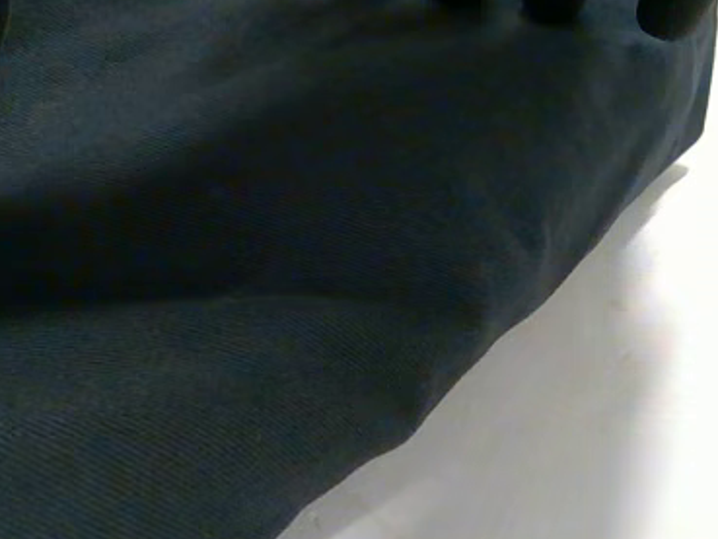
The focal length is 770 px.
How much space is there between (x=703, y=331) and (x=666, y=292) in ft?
0.05

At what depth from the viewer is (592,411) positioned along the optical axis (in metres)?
0.16

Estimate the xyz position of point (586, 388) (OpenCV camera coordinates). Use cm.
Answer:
(4.7, 2.5, 16.2)

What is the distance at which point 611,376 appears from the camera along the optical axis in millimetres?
166

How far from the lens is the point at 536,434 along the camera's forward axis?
0.490ft

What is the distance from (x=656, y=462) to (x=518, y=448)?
2.7 cm

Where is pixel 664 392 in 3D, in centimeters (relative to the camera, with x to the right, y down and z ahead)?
(6.4, 2.6, 16.5)

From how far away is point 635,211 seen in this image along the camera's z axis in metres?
0.22

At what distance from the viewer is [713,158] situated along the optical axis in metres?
0.26

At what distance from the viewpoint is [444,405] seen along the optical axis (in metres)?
0.15

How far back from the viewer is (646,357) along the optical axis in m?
0.17

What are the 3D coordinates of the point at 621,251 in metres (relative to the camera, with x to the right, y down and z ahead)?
(0.069, -0.005, 0.205)

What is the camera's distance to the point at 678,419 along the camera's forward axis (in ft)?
0.52

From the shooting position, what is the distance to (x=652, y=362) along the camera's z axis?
17.2 cm
